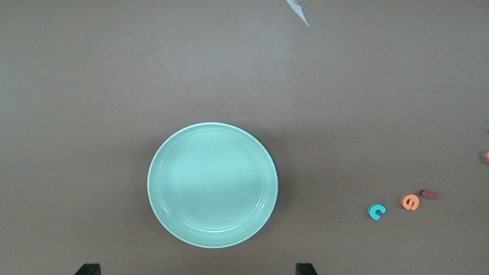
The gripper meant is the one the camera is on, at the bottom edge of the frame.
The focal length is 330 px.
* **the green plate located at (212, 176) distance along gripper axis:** 35.2cm
